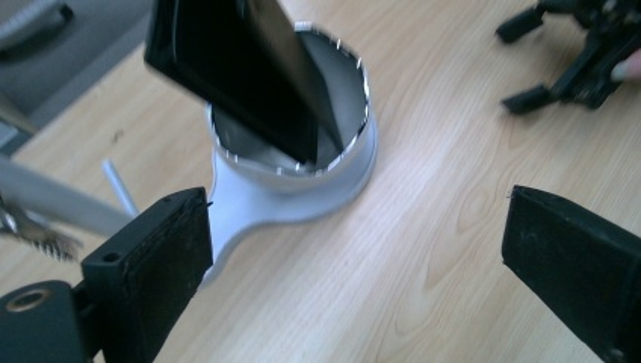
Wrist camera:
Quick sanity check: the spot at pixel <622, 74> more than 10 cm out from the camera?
Yes

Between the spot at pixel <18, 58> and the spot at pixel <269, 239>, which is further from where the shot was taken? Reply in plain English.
Farther: the spot at pixel <18, 58>

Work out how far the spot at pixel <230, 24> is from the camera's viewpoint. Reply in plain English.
16.9 cm from the camera.

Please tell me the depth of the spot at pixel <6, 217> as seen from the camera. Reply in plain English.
Somewhere near 14.2 cm.

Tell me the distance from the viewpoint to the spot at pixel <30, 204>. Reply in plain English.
About 15.4 cm from the camera.

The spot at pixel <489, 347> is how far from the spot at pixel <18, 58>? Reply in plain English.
Approximately 197.6 cm.

